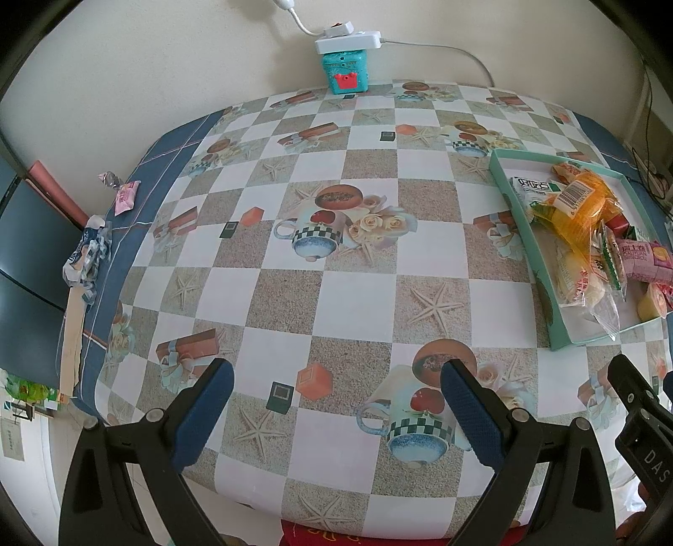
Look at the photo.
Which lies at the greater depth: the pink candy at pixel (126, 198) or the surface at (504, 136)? pink candy at pixel (126, 198)
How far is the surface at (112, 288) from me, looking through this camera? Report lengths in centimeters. 29.9
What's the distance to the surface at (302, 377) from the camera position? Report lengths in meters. 0.197
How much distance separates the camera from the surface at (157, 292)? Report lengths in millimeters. 270
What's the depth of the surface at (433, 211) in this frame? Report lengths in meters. 0.239
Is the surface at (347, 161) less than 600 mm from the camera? yes
